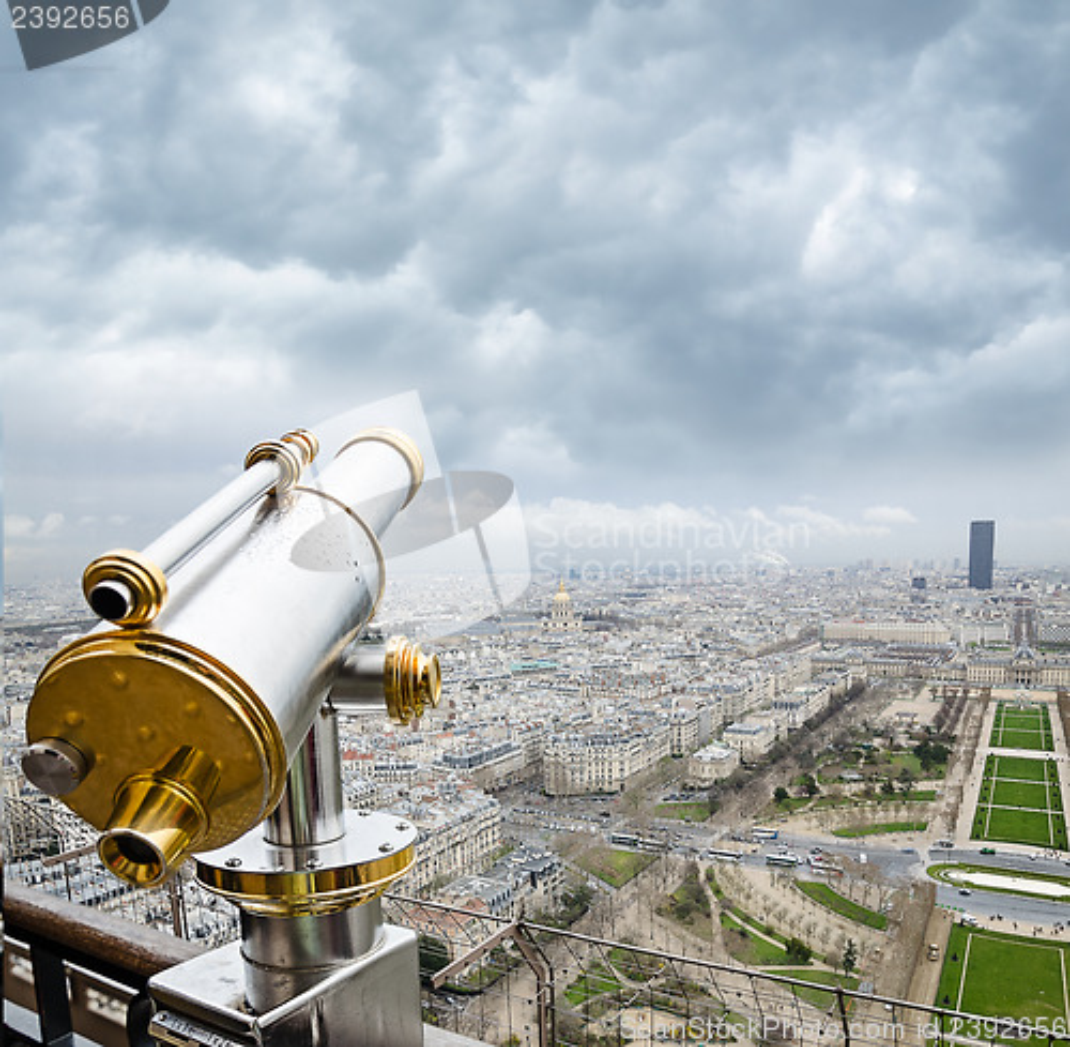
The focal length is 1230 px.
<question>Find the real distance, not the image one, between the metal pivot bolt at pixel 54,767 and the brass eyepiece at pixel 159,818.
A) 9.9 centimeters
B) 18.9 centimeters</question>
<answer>A) 9.9 centimeters</answer>
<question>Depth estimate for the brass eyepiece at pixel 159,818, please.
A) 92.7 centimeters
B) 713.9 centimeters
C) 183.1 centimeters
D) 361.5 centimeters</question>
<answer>A) 92.7 centimeters</answer>
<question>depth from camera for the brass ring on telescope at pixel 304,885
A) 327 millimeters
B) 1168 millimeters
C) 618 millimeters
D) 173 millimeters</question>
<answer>B) 1168 millimeters</answer>
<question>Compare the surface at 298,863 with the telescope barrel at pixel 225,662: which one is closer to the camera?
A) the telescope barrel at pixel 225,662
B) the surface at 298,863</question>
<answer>A) the telescope barrel at pixel 225,662</answer>
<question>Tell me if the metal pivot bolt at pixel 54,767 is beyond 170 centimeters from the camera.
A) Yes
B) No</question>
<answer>B) No</answer>
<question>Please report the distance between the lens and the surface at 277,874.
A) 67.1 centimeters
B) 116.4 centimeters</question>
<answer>B) 116.4 centimeters</answer>
